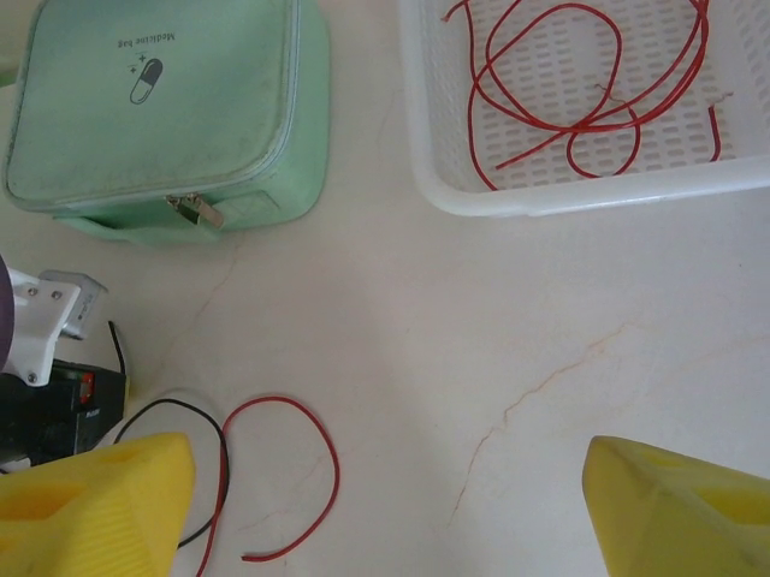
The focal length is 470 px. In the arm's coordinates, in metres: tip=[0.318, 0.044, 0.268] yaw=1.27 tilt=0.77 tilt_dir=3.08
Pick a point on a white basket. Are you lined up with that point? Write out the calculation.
White basket: at (557, 66)
Spot straight below the gripper: (467, 433)
Error right in the image ≈ 0.084 m
Error up in the image ≈ 0.284 m
Image right, in the arm's axes = (cos(yaw), sin(yaw)) = (cos(1.27), sin(1.27)) = (0.296, 0.955)
Image up, in the arm's axes = (-sin(yaw), cos(yaw)) = (-0.955, 0.296)
Move = error right × image right + error up × image up = 0.084 × (0.296, 0.955) + 0.284 × (-0.955, 0.296) = (-0.246, 0.164) m
New position = tip + move = (0.318, 0.044) + (-0.246, 0.164) = (0.072, 0.208) m
Distance to move = √((-0.246)² + 0.164²) = 0.296 m
Lined up (within 0.02 m)? 0.296 ≥ 0.02, so no
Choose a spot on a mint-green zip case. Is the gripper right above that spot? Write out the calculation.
Mint-green zip case: at (172, 123)
Spot straight below the gripper: (467, 433)
Error right in the image ≈ -0.205 m
Error up in the image ≈ 0.222 m
Image right, in the arm's axes = (cos(yaw), sin(yaw)) = (cos(1.27), sin(1.27)) = (0.296, 0.955)
Image up, in the arm's axes = (-sin(yaw), cos(yaw)) = (-0.955, 0.296)
Move = error right × image right + error up × image up = -0.205 × (0.296, 0.955) + 0.222 × (-0.955, 0.296) = (-0.273, -0.130) m
New position = tip + move = (0.318, 0.044) + (-0.273, -0.130) = (0.045, -0.086) m
Distance to move = √((-0.273)² + (-0.130)²) = 0.302 m
Lined up (within 0.02 m)? 0.302 ≥ 0.02, so no
